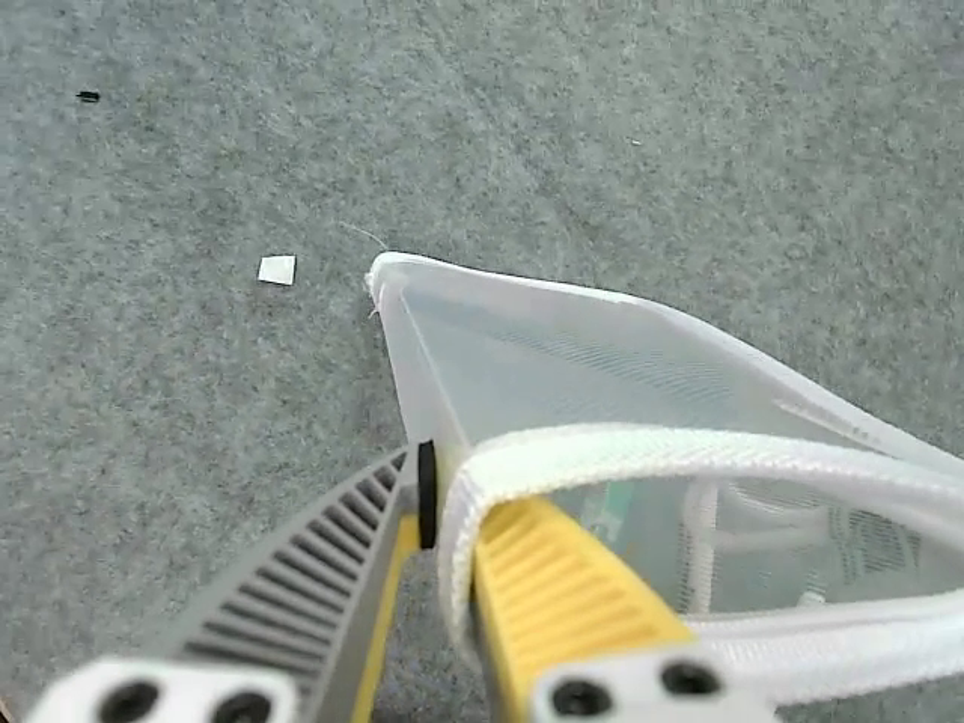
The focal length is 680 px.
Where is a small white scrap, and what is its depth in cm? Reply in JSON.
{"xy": [276, 270], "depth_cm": 29.8}
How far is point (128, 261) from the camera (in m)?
0.288
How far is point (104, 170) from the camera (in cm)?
29.1
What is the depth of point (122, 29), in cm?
30.1
